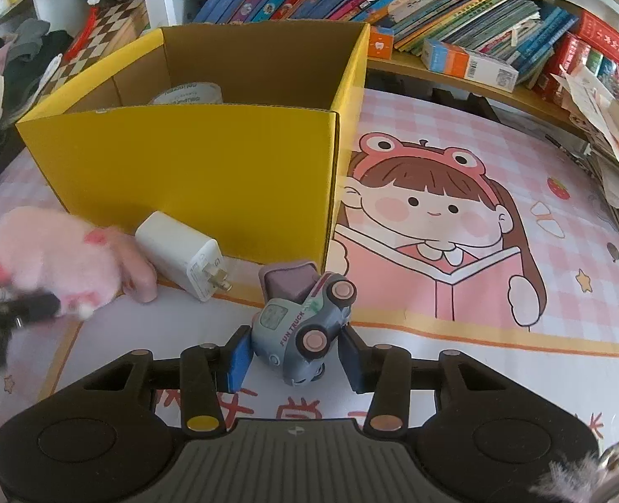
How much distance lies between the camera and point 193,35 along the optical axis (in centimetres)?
26.8

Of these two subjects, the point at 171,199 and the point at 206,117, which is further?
the point at 171,199

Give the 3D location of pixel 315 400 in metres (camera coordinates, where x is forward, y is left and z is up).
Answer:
(0.159, -0.004, -0.082)

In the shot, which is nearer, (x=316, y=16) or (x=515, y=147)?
(x=515, y=147)

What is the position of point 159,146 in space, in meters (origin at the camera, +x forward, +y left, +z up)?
(0.140, 0.076, 0.054)

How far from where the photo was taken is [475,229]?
238 millimetres

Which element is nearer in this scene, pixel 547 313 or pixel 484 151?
pixel 547 313

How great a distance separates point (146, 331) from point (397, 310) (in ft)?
0.54

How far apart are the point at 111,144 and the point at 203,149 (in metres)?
0.06

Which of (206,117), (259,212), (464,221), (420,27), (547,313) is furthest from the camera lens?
(420,27)

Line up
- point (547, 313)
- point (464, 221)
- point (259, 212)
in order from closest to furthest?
1. point (259, 212)
2. point (547, 313)
3. point (464, 221)

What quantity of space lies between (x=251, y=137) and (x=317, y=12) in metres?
0.41

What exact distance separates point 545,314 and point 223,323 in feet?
0.79

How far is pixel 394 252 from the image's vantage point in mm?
221

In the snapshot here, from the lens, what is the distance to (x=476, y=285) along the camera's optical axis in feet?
0.68

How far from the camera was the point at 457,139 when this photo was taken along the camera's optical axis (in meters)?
0.32

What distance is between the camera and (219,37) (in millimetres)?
269

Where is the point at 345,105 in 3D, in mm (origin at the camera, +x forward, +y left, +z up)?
(134, -17, 68)

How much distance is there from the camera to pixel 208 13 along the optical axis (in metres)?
0.41

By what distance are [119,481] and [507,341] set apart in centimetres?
22.5

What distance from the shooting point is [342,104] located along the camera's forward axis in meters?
0.12

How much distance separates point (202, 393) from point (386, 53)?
45.9cm

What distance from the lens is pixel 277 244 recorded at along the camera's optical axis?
0.19 meters
